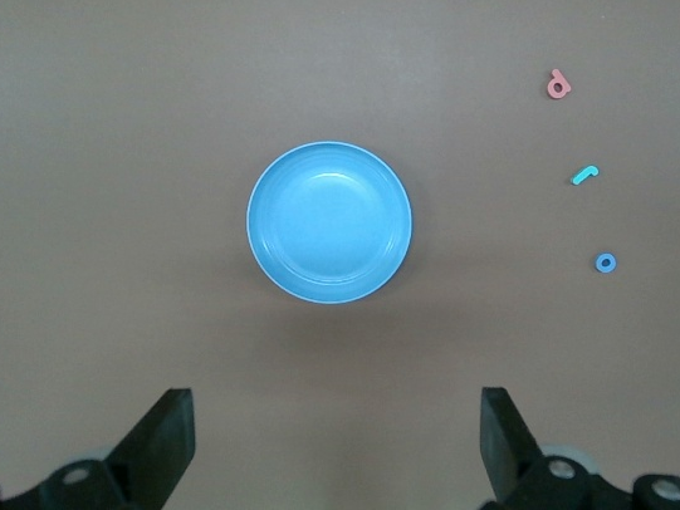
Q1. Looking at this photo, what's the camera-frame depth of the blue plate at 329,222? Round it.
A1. About 61 cm.

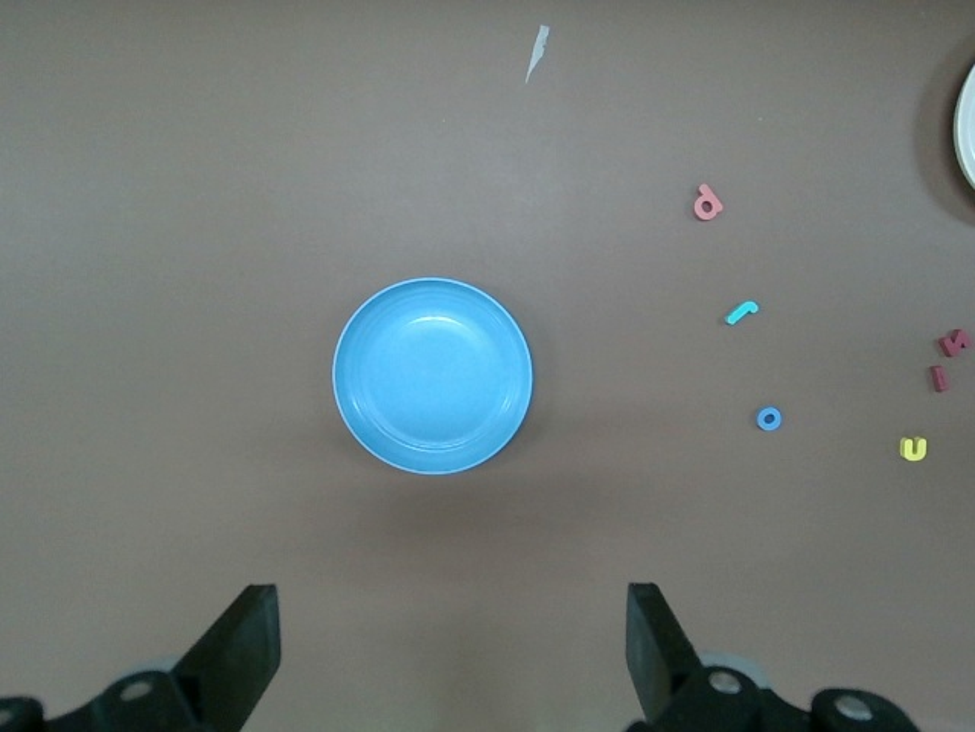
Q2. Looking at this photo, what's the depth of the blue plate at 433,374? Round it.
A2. About 61 cm.

